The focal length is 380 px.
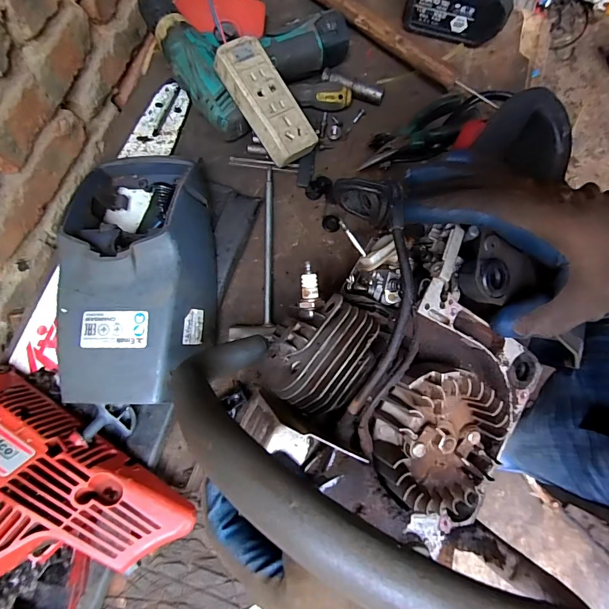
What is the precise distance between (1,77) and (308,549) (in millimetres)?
516

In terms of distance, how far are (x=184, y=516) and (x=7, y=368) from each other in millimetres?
214

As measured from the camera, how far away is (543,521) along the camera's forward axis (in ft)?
3.463

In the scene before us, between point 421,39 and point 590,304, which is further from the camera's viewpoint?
point 421,39

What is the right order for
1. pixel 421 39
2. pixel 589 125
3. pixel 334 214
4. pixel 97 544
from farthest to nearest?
pixel 589 125 → pixel 421 39 → pixel 334 214 → pixel 97 544

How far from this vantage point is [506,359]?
26.8 centimetres

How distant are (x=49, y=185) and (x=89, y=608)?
461 millimetres

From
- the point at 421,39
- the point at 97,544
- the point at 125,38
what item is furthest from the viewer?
the point at 125,38

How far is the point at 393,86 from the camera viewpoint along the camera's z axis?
18.19 inches

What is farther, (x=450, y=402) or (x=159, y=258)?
(x=159, y=258)

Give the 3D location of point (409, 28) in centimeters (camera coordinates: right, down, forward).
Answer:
(13.2, -34.8, 47.5)

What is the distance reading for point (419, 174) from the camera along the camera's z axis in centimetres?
29.1

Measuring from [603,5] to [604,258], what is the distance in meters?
1.509

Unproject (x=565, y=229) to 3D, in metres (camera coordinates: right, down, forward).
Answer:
(0.153, -0.044, 0.221)

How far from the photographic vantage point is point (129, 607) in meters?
0.320

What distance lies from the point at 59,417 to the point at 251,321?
187 mm

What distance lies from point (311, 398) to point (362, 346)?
47mm

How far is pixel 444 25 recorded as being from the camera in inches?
18.00

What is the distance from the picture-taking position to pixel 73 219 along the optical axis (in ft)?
1.126

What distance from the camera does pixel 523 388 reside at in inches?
10.75

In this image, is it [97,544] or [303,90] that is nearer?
[97,544]

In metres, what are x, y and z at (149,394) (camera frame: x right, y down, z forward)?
(-0.125, 0.072, 0.304)

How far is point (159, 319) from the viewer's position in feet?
1.032
